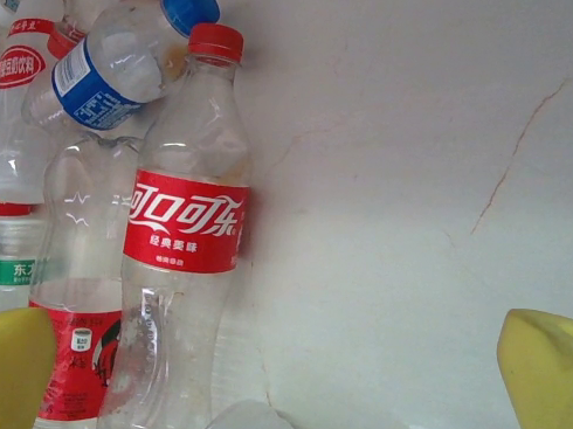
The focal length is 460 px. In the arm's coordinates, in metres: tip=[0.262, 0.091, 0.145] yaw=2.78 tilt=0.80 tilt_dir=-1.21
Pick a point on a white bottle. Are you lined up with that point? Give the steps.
White bottle: pixel (21, 145)
Where the gripper would land if lowered vertically: (446, 271)
Error right in the image ≈ -0.283 m
Error up in the image ≈ 0.073 m
Image right, in the arm's axes = (cos(yaw), sin(yaw)) = (cos(2.78), sin(2.78)) = (-0.935, 0.354)
Image up, in the arm's axes = (-sin(yaw), cos(yaw)) = (-0.354, -0.935)
Move = error right * image right + error up * image up = -0.283 * (-0.935, 0.354) + 0.073 * (-0.354, -0.935) = (0.239, -0.168) m
New position = tip + move = (0.262, 0.091) + (0.239, -0.168) = (0.501, -0.077) m
Length of the move = sqrt(0.239^2 + (-0.168)^2) = 0.292 m
Lined up (within 0.02 m)? 0.292 >= 0.02, so no
